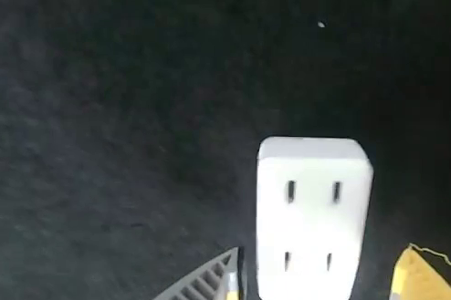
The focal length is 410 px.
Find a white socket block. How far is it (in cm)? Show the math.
Location: (313, 180)
Opposite edges: (256, 224), (364, 227)
Size in the image = sqrt((364 - 256)^2 + (227 - 224)^2) = 108 px
Real size ≈ 3.0 cm
Depth = focal length * real size / size in the image = 410 * 3.0 / 108 = 11.4 cm
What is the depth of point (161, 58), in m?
0.135
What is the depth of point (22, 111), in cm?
14.8
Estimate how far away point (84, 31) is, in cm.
13.5
